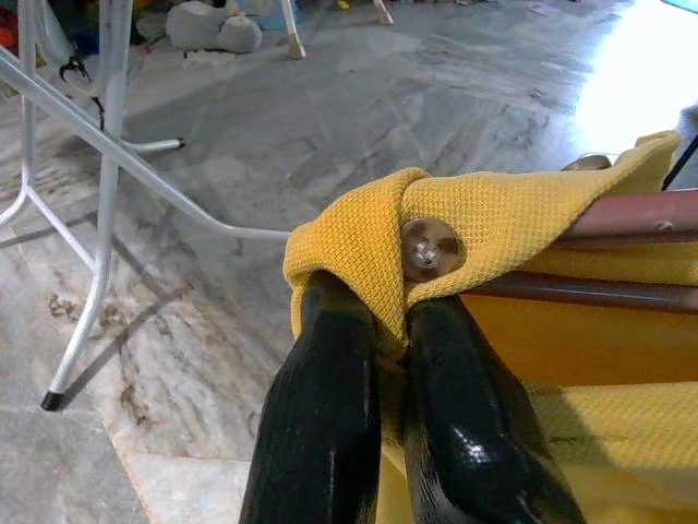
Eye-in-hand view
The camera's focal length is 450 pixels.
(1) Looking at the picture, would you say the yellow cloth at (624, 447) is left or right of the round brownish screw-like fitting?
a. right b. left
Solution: a. right
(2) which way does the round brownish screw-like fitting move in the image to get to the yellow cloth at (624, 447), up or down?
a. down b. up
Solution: a. down
